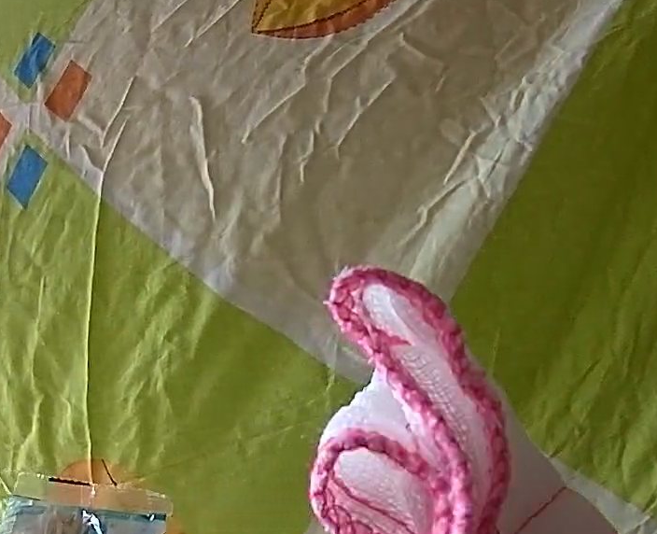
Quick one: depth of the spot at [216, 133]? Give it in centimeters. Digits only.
37.3
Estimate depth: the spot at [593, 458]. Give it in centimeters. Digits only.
33.2
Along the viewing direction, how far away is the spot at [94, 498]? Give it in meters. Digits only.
0.189
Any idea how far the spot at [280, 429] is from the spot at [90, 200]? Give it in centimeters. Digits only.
21.8
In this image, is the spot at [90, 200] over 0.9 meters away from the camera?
No.
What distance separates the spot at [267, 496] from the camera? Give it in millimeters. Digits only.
381
